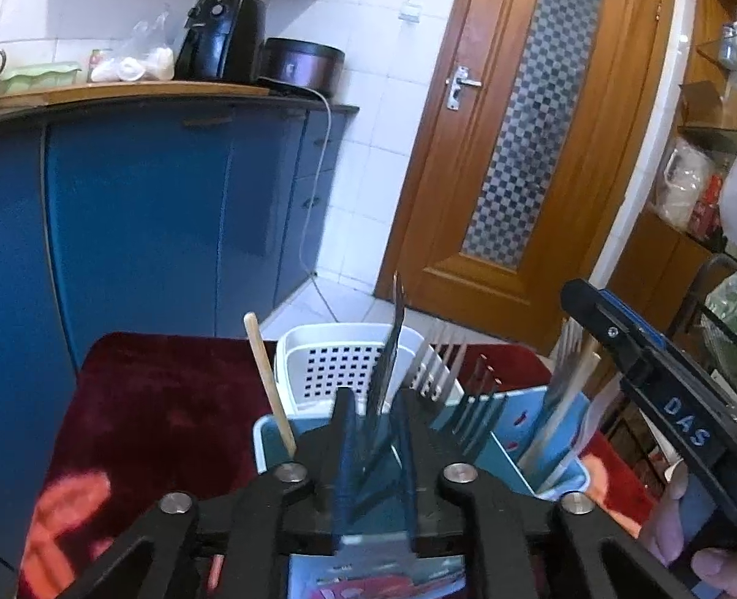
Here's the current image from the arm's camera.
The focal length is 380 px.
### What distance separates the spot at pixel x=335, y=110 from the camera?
1242mm.

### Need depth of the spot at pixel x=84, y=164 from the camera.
Around 414mm.

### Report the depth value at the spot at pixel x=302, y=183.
I'd estimate 1239mm.

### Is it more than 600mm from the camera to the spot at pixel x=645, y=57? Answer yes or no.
yes

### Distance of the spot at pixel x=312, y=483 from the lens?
Looks like 79mm.

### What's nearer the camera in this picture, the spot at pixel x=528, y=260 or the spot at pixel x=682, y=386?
The spot at pixel x=682, y=386, it seems.

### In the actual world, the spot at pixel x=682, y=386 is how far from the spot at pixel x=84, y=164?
About 654mm.

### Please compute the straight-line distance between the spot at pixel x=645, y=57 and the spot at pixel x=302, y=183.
Looks like 1441mm.

